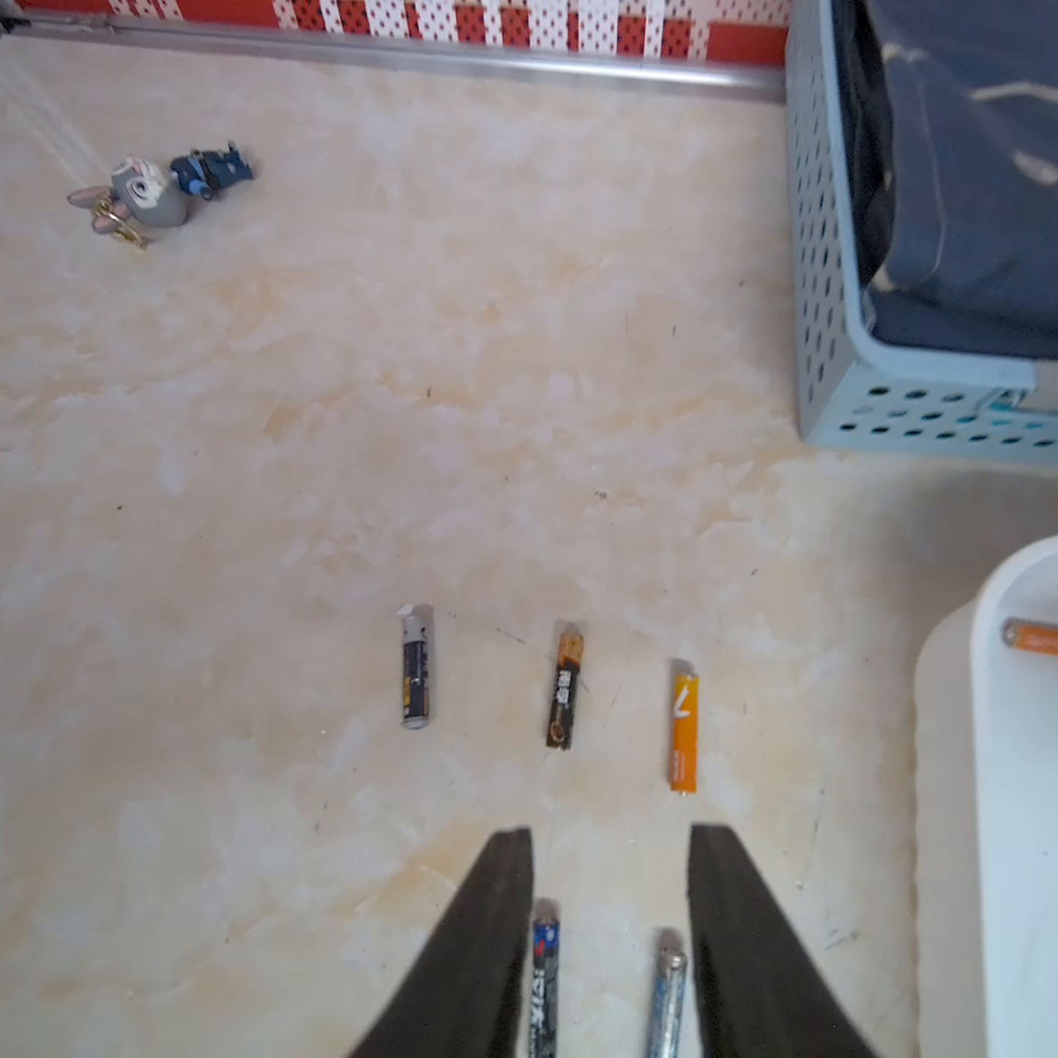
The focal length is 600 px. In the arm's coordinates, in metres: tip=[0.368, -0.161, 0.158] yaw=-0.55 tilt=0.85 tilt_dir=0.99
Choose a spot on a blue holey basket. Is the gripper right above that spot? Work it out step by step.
Blue holey basket: at (1031, 426)
Going straight down, the gripper lands at: (592, 812)
Error right in the picture: about 0.185 m
Error up in the picture: about 0.142 m
Picture right, in the arm's axes = (cos(yaw), sin(yaw)) = (cos(-0.55), sin(-0.55)) = (0.853, -0.523)
Picture up, in the arm's axes = (-sin(yaw), cos(yaw)) = (0.523, 0.853)
Move = error right * picture right + error up * picture up = 0.185 * (0.853, -0.523) + 0.142 * (0.523, 0.853) = (0.232, 0.024) m
Target = tip + move = (0.368, -0.161) + (0.232, 0.024) = (0.600, -0.137) m
Length of the move = sqrt(0.232^2 + 0.024^2) = 0.233 m
Lined up (within 0.02 m)? 0.233 >= 0.02, so no
